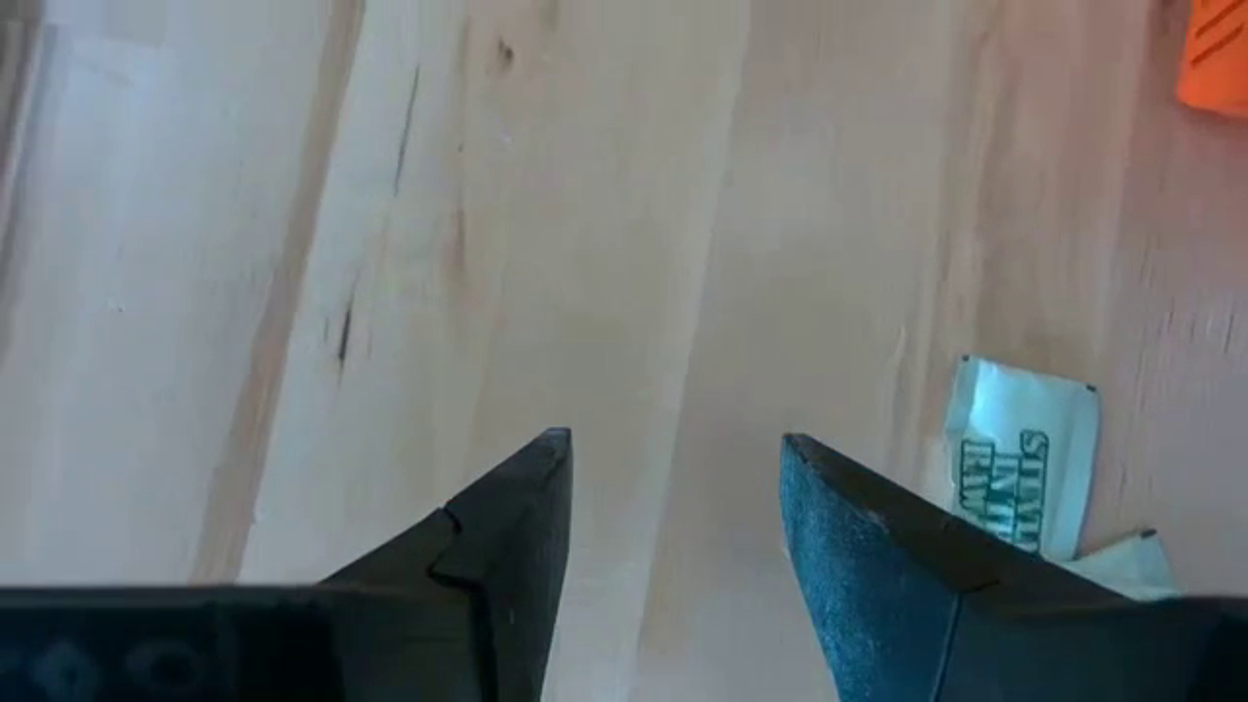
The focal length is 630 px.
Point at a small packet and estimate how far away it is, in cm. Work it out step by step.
Position in the image: (1024, 416)
Edge pixels: (947, 443), (1090, 476)
Size in pixels = sqrt((1090 - 947)^2 + (476 - 443)^2) = 147 px
True size: about 3.3 cm
Distance from the camera = focal length * true size / size in pixels = 630 * 3.3 / 147 = 14.1 cm
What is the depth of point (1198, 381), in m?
0.142
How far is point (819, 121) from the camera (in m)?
0.146
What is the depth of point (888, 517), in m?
0.074
